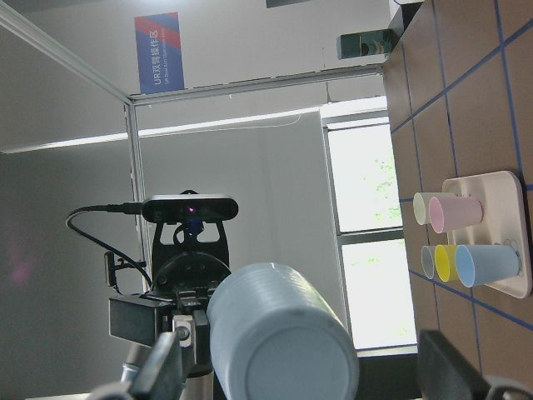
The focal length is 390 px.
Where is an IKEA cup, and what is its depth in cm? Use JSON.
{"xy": [484, 264], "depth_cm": 66.1}
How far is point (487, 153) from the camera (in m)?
0.72
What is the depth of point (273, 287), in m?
0.20
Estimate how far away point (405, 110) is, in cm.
114.4
